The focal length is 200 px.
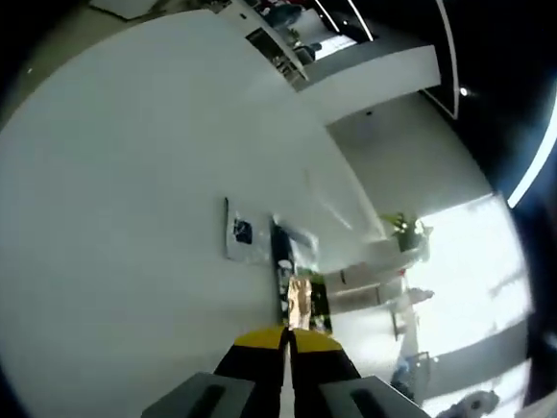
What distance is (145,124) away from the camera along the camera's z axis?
14.5cm

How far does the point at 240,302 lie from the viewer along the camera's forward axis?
0.16 metres

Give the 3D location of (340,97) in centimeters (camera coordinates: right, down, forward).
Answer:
(75.0, -144.0, 222.1)

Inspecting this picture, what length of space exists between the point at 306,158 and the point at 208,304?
16.38 inches

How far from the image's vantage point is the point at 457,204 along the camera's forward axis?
71.95 inches

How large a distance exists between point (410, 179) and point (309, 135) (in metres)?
2.37

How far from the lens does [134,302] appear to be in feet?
0.30

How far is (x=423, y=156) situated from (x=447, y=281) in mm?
1709

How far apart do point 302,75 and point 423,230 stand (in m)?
1.82

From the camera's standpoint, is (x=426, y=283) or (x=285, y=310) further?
(x=426, y=283)

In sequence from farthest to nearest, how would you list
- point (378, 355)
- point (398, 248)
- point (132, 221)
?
point (398, 248) → point (378, 355) → point (132, 221)

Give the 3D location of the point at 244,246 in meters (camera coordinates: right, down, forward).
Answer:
(-0.034, 0.036, 0.195)

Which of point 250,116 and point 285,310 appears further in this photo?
point 250,116

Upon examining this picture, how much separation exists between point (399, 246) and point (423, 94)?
329.5 cm

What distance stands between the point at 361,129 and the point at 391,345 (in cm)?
311.9

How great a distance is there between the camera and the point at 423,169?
2229mm

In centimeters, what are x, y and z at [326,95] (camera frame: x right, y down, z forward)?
(56.1, -143.4, 220.9)

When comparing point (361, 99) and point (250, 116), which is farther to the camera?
point (361, 99)

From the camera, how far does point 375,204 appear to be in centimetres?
250.5

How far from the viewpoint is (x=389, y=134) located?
2.66 meters

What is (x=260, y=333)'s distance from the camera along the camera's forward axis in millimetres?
93

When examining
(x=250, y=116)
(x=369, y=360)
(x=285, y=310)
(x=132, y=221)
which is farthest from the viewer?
(x=369, y=360)

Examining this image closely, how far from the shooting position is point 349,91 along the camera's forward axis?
213.7 cm
